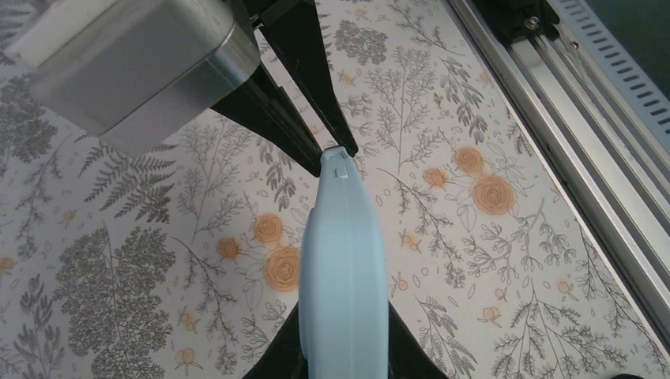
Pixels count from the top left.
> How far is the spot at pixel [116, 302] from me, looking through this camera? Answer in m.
Depth: 0.296 m.
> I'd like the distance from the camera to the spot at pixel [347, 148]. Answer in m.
The camera is 0.167 m from the spot at pixel [347, 148].
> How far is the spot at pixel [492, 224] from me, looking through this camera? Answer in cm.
Maybe 31.1 cm.
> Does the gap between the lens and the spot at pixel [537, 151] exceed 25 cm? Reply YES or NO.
YES.
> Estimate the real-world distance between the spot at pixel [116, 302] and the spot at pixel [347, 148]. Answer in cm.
approx 26.4 cm
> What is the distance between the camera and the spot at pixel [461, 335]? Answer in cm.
Somewhere near 27.9 cm.
